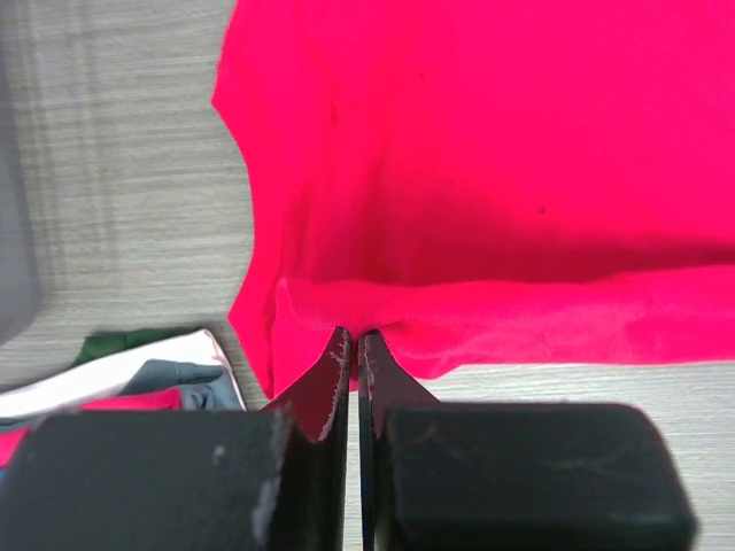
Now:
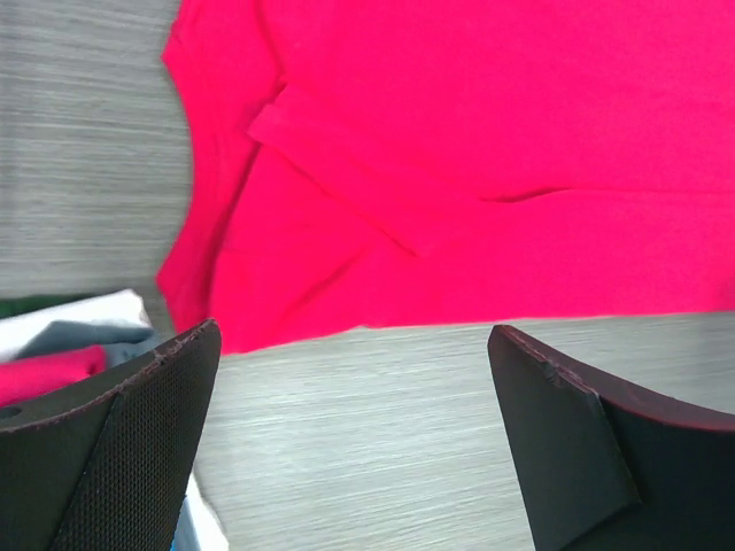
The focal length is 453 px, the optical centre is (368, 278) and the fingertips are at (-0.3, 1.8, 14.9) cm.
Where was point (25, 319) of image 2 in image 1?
[128, 356]
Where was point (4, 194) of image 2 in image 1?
[109, 245]
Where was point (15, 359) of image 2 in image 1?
[118, 395]
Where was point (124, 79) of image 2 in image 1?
[186, 125]
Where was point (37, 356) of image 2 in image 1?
[132, 395]
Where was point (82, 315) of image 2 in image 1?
[168, 354]
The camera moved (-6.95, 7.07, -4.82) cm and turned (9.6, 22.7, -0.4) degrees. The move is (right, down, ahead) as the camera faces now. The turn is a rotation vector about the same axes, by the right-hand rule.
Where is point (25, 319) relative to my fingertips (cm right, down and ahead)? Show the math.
In image 1: (128, 356)
Lens distortion: small
Without the rotation = (128, 356) rotated by (-9.6, -22.7, 0.4) degrees = (-213, 485)
Parallax in x = -213 − 25 = -238 px
Pixels from centre = -213 − 368 = -581 px
Depth = (focal length × move right − pixels from centre × move ahead) / parallax = (453 × (-6.95) − (-581) × (-4.82)) / (-238) = (-3148.35 − 2800.42) / (-238) = -5948.77 / (-238) = 25.0 cm
Right of the camera ≈ -19.2 cm
Down from the camera ≈ 2.3 cm
From the fingertips = (right, down, depth) − fingertips = (-19.2, 2.3, 25.0) − (-0.3, 1.8, 14.9) = (-18.9, 0.5, 10.1) cm
Would the fingertips close on that exact spot? no
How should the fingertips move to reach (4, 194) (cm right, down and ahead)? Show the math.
In image 1: (109, 245)
Lens distortion: small
Without the rotation = (109, 245) rotated by (-9.6, -22.7, 0.4) degrees = (-222, 321)
Parallax in x = -222 − 4 = -226 px
Pixels from centre = -222 − 368 = -590 px
Depth = (focal length × move right − pixels from centre × move ahead) / parallax = (453 × (-6.95) − (-590) × (-4.82)) / (-226) = (-3148.35 − 2843.8) / (-226) = -5992.15 / (-226) = 26.5 cm
Right of the camera ≈ -21.7 cm
Down from the camera ≈ -5.0 cm
From the fingertips = (right, down, depth) − fingertips = (-21.7, -5.0, 26.5) − (-0.3, 1.8, 14.9) = (-21.4, -6.8, 11.6) cm
Would the fingertips close on that exact spot? no
